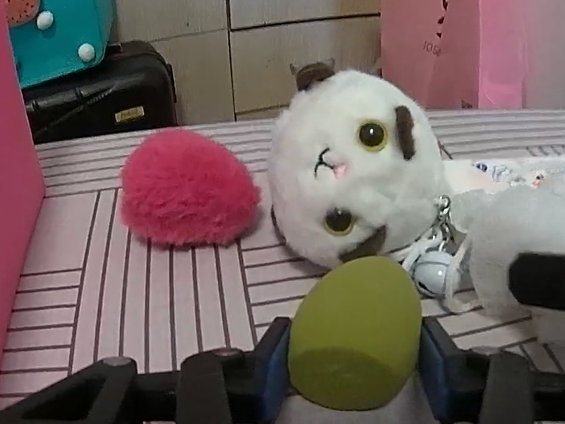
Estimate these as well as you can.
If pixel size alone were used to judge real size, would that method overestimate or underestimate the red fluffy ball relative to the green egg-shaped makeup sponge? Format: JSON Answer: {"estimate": "underestimate"}
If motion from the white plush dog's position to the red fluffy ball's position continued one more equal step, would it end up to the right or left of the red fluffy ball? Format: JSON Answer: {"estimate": "left"}
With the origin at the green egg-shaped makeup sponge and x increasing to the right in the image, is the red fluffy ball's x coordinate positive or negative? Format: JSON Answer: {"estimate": "negative"}
